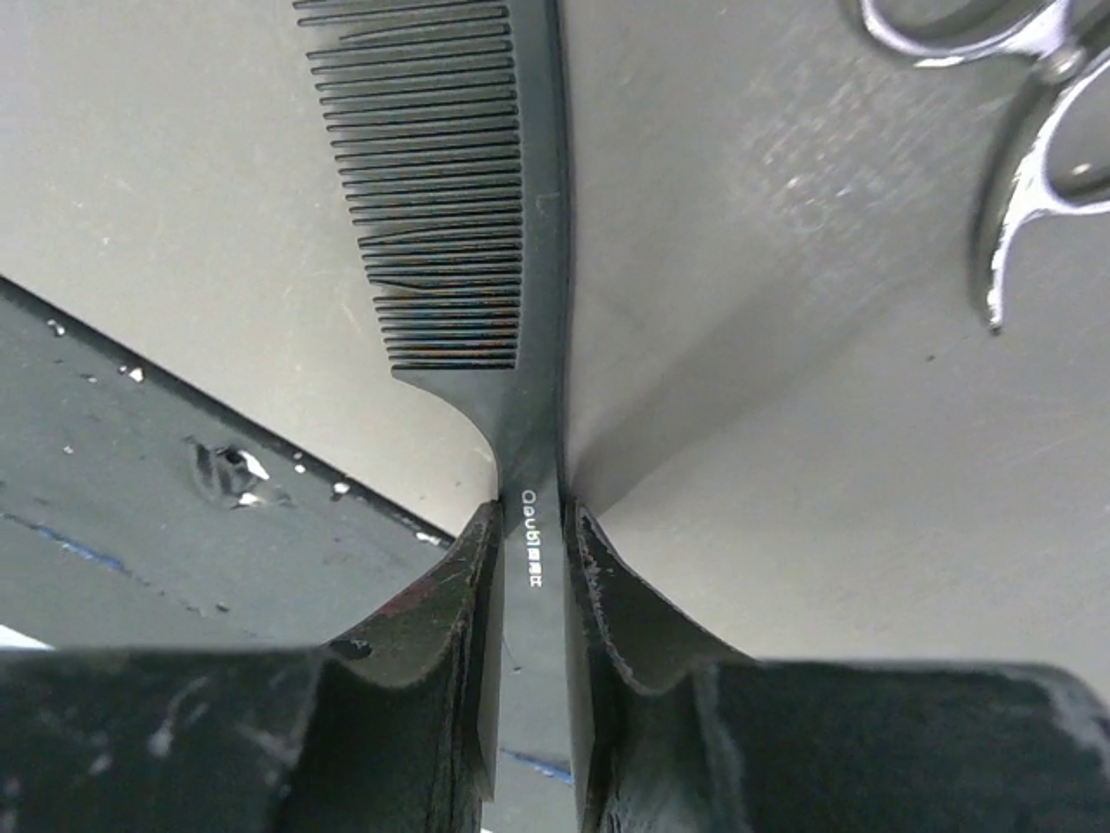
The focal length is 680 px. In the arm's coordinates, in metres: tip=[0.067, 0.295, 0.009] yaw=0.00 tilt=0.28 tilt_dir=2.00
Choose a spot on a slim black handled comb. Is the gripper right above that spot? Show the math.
Slim black handled comb: pixel (441, 91)
Going straight down, the gripper lands at: (538, 511)
Offset right in the image ≈ -0.014 m
Offset up in the image ≈ 0.084 m
Image right, in the arm's axes = (cos(yaw), sin(yaw)) = (cos(0.00), sin(0.00)) = (1.000, 0.000)
Image up, in the arm's axes = (-sin(yaw), cos(yaw)) = (0.000, 1.000)
Move = offset right * image right + offset up * image up = -0.014 * (1.000, 0.000) + 0.084 * (0.000, 1.000) = (-0.014, 0.084) m
New position = tip + move = (0.067, 0.295) + (-0.014, 0.084) = (0.053, 0.379) m
Distance to move = sqrt((-0.014)^2 + 0.084^2) = 0.085 m
Lined up (within 0.02 m)? 0.085 >= 0.02, so no
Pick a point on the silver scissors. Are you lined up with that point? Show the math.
Silver scissors: pixel (1069, 56)
Going straight down, the gripper lands at: (538, 511)
Offset right in the image ≈ 0.070 m
Offset up in the image ≈ 0.091 m
Image right, in the arm's axes = (cos(yaw), sin(yaw)) = (cos(0.00), sin(0.00)) = (1.000, 0.000)
Image up, in the arm's axes = (-sin(yaw), cos(yaw)) = (0.000, 1.000)
Move = offset right * image right + offset up * image up = 0.070 * (1.000, 0.000) + 0.091 * (0.000, 1.000) = (0.070, 0.091) m
New position = tip + move = (0.067, 0.295) + (0.070, 0.091) = (0.137, 0.386) m
Distance to move = sqrt(0.070^2 + 0.091^2) = 0.115 m
Lined up (within 0.02 m)? 0.115 >= 0.02, so no
